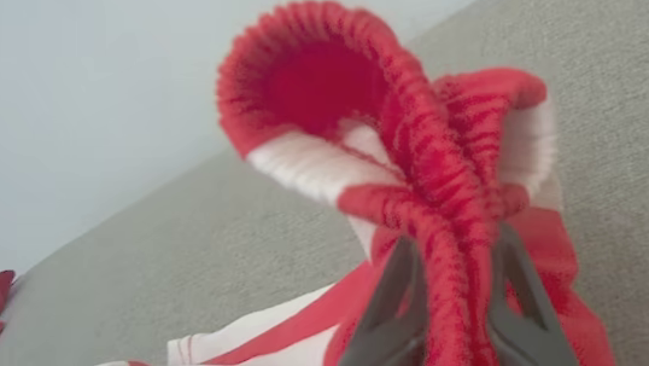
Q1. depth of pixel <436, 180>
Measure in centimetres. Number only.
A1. 10

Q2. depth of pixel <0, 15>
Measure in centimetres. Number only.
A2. 66

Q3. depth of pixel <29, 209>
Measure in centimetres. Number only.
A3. 88

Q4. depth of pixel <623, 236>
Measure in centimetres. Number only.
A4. 18

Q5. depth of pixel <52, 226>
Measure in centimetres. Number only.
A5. 90

